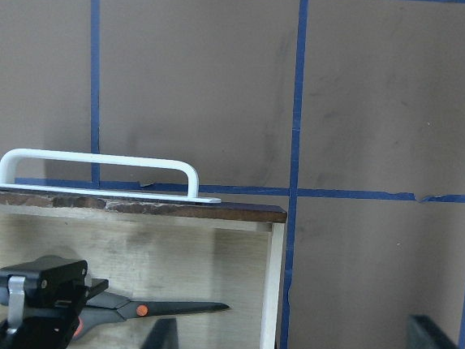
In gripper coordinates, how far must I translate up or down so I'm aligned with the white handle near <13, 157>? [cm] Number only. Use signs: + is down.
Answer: -6.8
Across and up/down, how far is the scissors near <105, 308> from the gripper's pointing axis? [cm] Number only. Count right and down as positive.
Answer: -15.8, 7.3
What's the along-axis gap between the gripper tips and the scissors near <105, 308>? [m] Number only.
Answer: 0.186
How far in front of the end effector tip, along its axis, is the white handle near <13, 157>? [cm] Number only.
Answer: 16.1
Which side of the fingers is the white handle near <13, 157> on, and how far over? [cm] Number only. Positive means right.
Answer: -22.0
